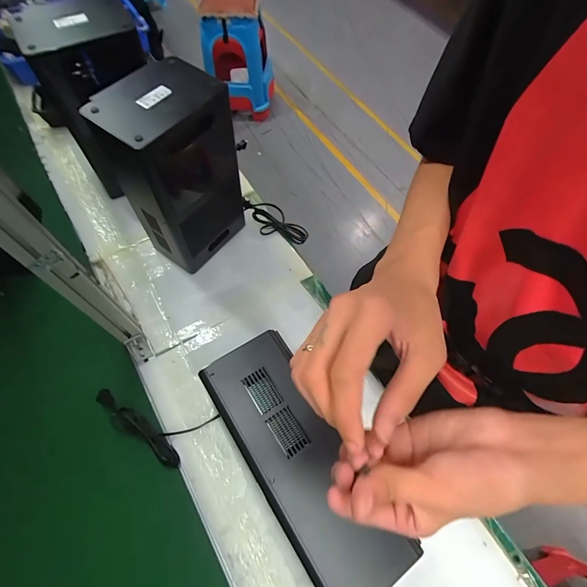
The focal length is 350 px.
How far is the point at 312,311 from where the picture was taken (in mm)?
761

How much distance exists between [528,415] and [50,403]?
792mm

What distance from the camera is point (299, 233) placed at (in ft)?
2.881

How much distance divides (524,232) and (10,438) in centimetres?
86.1

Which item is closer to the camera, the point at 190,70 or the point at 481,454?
the point at 481,454

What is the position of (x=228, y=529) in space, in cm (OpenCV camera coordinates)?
(-11.0, 39.7, 58.7)

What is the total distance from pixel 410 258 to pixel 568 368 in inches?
5.41

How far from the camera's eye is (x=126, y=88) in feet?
1.781

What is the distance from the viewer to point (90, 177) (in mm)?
903

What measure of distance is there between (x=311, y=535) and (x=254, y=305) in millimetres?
440

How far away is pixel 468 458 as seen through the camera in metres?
0.218

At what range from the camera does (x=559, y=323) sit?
0.800 feet

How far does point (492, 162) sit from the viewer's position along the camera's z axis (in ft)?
0.874

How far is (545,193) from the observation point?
22.8 cm

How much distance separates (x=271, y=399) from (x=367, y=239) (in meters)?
1.461

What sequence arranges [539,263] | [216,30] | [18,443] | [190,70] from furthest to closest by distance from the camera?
[216,30]
[18,443]
[190,70]
[539,263]

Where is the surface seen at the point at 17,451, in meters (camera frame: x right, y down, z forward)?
(-0.519, 0.297, 0.653)

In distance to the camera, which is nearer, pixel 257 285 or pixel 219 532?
pixel 219 532

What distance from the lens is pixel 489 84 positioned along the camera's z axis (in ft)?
0.833

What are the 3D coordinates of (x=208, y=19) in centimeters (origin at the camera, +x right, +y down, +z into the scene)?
(-42.6, -137.3, 174.6)

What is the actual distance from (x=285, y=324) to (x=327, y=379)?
21.75 inches

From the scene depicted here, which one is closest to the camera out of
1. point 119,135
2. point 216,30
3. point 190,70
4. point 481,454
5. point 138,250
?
point 481,454

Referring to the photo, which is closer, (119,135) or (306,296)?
(119,135)
